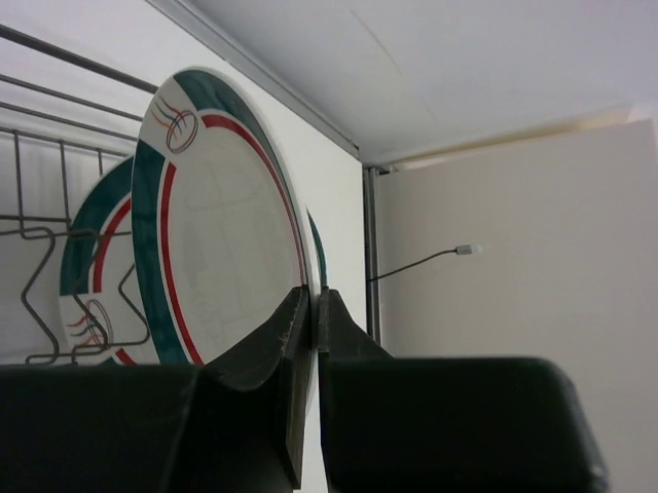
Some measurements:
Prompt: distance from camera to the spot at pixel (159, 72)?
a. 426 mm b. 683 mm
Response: a

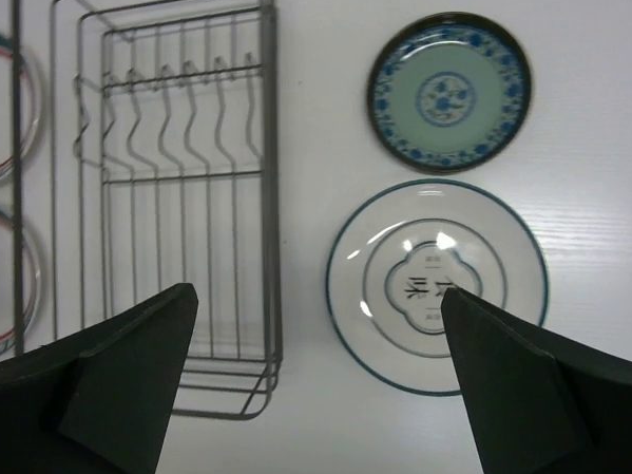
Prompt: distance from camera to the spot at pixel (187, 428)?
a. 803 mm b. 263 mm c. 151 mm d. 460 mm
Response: d

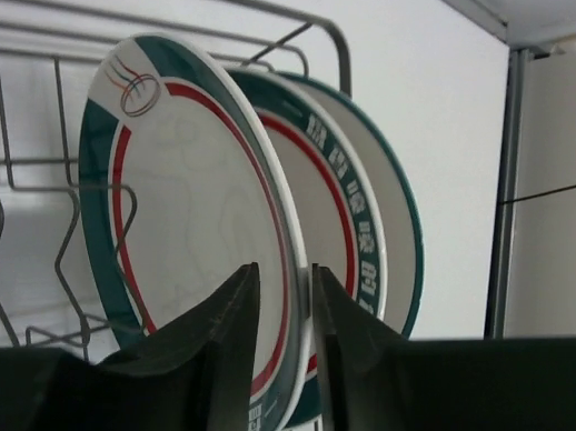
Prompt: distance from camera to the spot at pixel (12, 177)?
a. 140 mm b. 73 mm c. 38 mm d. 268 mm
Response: d

